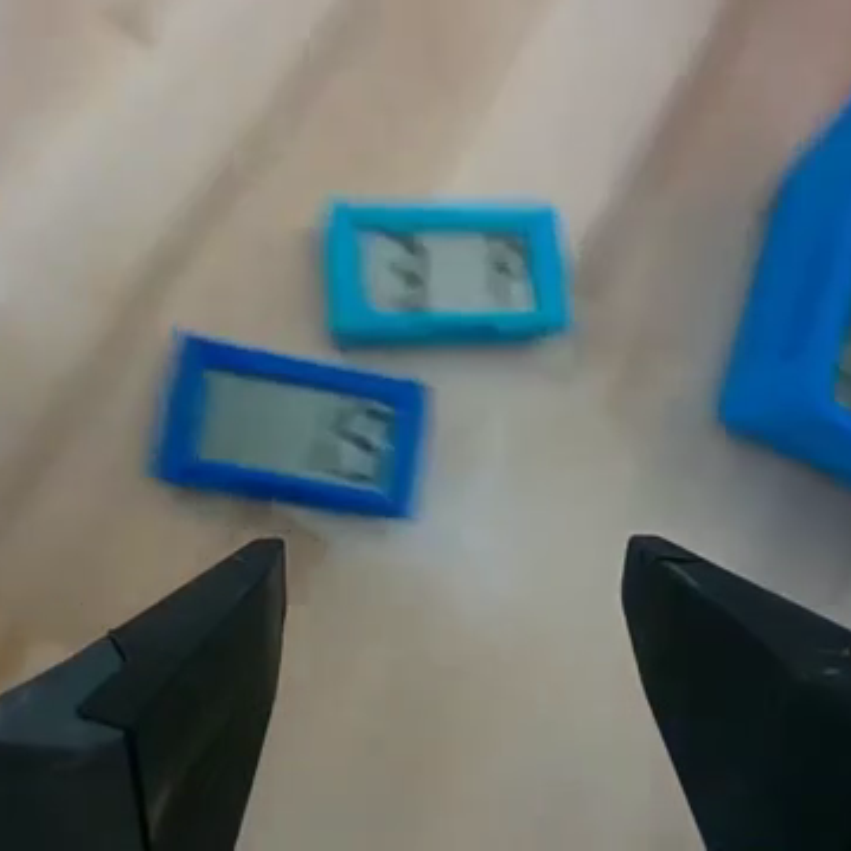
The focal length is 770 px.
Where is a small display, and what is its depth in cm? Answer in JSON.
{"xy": [445, 270], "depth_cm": 20.0}
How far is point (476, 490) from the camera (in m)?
0.207
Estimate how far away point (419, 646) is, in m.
0.198
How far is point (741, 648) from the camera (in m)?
0.078
